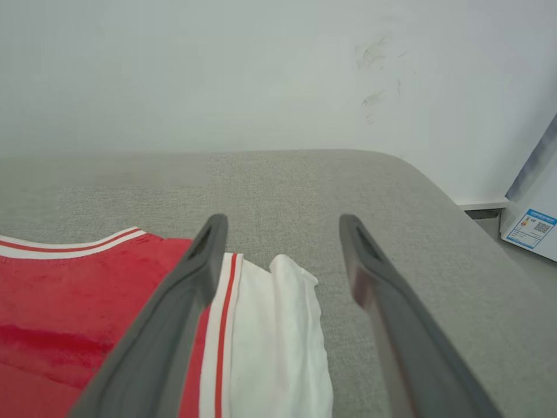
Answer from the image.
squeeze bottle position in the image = can't see any squeeze bottle
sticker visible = yes
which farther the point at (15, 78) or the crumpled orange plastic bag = not in the image
